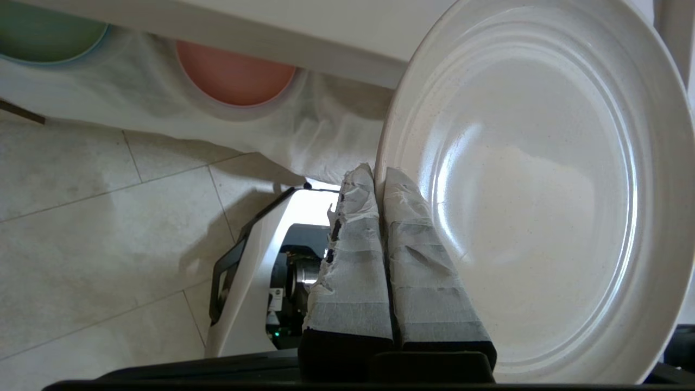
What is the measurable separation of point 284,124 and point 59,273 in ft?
2.622

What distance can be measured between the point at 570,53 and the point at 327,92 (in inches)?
21.53

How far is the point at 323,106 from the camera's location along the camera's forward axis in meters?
0.679

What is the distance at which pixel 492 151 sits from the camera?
16.5 centimetres

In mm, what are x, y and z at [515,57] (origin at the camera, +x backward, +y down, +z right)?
(-161, -65, 76)

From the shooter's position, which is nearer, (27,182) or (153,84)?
(153,84)

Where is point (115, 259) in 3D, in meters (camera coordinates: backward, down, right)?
(-0.994, 0.172, -0.662)

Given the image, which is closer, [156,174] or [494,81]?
[494,81]

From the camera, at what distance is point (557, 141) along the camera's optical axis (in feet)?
0.574

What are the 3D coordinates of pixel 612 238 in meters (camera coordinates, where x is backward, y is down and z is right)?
(-0.187, 0.021, 0.141)

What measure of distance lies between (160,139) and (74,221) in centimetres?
31.7

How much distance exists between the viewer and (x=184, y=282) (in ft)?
3.494

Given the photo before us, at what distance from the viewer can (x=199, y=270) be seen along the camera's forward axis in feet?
3.537

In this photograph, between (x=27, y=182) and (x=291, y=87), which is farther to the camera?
(x=27, y=182)

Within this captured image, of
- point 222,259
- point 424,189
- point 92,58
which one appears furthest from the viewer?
point 222,259

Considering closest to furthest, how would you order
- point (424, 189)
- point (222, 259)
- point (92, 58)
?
point (424, 189) < point (92, 58) < point (222, 259)

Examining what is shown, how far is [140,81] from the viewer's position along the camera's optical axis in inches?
22.46

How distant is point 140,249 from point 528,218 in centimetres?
109.8

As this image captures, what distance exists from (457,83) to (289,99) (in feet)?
1.770

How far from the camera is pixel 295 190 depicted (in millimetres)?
913

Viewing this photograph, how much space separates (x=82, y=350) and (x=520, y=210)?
122.7cm

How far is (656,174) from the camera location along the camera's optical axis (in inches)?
7.31

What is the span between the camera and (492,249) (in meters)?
0.168
